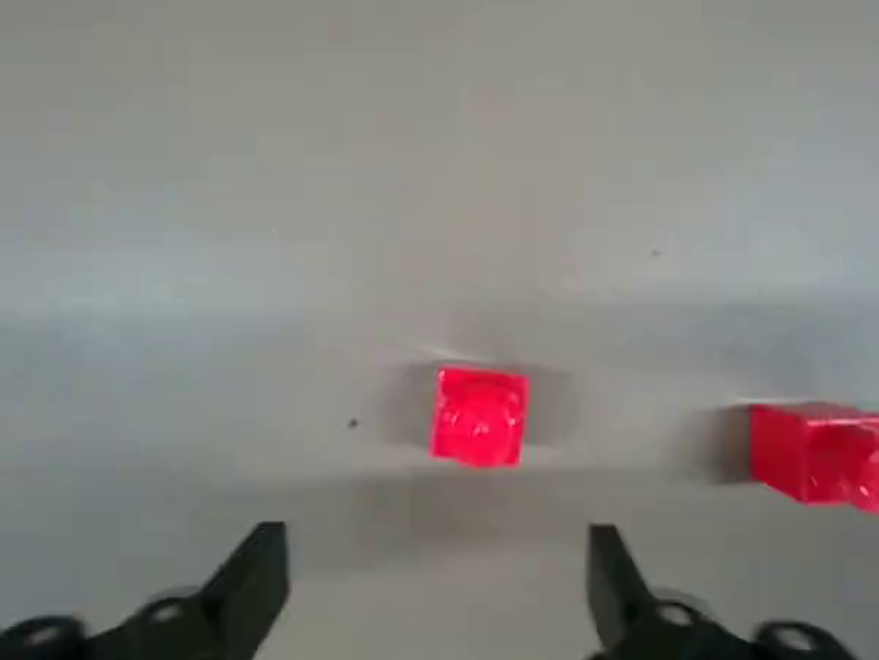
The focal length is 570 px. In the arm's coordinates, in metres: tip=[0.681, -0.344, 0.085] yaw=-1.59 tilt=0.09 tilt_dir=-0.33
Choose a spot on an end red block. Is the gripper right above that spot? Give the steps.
End red block: pixel (481, 416)
Going straight down, the gripper lands at: (448, 469)
Offset right in the image ≈ 0.012 m
Offset up in the image ≈ 0.027 m
Image right, in the arm's axes = (cos(yaw), sin(yaw)) = (cos(-1.59), sin(-1.59)) = (-0.019, -1.000)
Image up, in the arm's axes = (-sin(yaw), cos(yaw)) = (1.000, -0.019)
Move = offset right × image right + offset up × image up = 0.012 × (-0.019, -1.000) + 0.027 × (1.000, -0.019) = (0.027, -0.013) m
Target = tip + move = (0.681, -0.344) + (0.027, -0.013) = (0.708, -0.357) m
Distance to move = √(0.027² + (-0.013)²) = 0.030 m
Lined up (within 0.02 m)? 0.030 ≥ 0.02, so no
